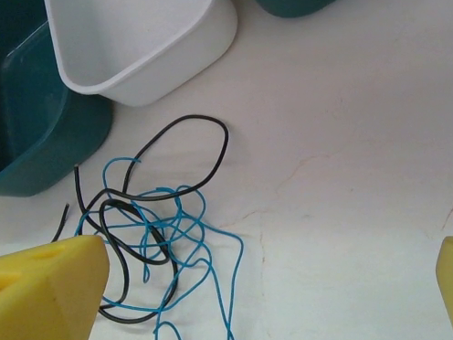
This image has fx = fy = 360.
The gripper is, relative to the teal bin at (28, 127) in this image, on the right.
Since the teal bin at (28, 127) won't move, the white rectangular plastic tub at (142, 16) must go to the left in the image to meet it.
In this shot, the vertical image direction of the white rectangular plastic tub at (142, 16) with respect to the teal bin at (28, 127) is up.
